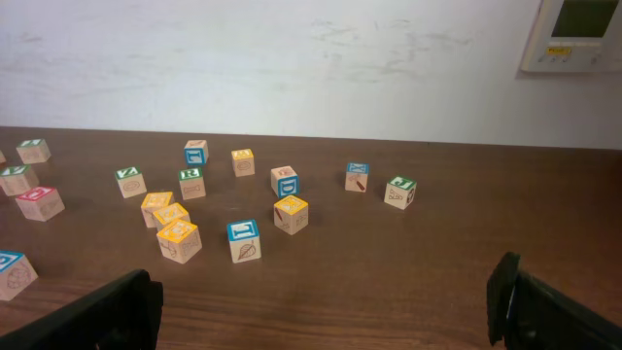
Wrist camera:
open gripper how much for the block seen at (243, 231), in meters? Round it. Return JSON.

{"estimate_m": 0.03}

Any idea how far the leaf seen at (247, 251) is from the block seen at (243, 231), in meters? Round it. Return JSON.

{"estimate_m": 0.02}

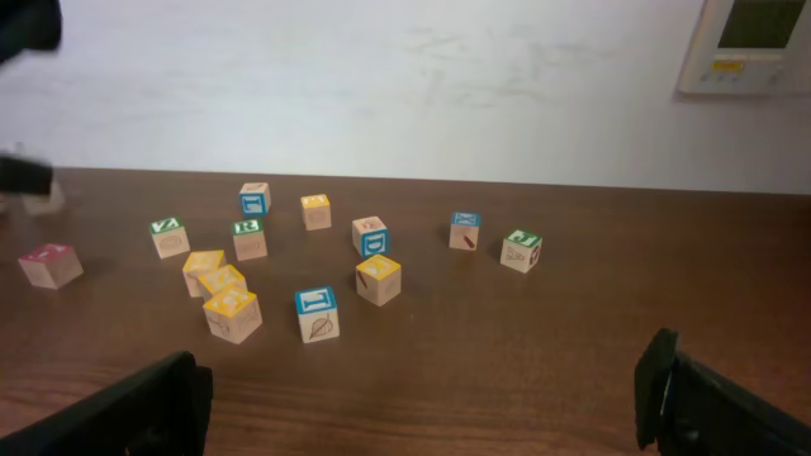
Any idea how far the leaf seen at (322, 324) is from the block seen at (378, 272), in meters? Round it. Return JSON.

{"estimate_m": 0.07}

